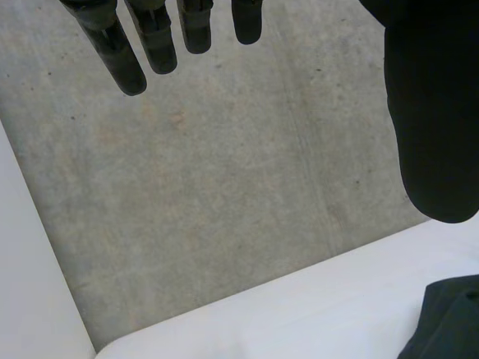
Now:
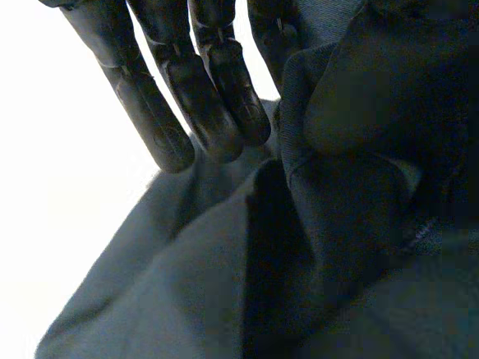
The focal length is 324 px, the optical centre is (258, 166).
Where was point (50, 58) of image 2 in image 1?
[275, 165]
